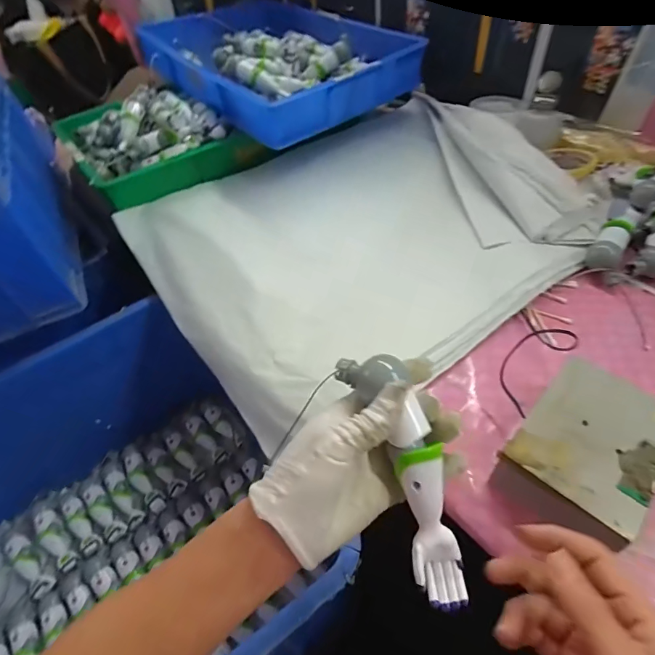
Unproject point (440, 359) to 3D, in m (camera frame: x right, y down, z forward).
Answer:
(0.118, 0.033, 0.432)

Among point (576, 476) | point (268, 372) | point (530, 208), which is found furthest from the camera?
point (530, 208)

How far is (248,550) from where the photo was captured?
0.242 m

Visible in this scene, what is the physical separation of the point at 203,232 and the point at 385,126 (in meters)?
0.409

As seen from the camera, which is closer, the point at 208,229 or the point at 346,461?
the point at 346,461

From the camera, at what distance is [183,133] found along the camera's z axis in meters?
0.684

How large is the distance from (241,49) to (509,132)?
1.715 ft

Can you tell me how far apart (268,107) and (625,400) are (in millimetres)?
594

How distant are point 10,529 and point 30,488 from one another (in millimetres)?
73

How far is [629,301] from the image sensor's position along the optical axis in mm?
472

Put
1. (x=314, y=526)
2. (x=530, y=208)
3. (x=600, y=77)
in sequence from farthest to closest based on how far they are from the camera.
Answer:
(x=600, y=77) → (x=530, y=208) → (x=314, y=526)

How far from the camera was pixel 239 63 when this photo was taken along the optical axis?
67.4 centimetres

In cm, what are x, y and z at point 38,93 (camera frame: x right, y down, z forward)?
(-69.6, -56.4, 95.3)

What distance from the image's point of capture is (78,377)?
64.2 cm

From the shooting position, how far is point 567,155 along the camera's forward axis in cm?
64.9

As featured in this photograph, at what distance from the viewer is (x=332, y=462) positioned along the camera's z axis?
241 mm

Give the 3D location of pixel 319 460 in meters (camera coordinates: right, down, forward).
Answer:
(-0.005, 0.077, 0.240)

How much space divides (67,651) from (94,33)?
125.7 cm

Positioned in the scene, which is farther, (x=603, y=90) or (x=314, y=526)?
(x=603, y=90)

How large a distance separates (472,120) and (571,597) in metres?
0.657

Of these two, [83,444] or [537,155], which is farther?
[83,444]

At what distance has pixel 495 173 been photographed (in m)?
0.575

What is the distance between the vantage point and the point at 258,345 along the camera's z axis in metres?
0.486
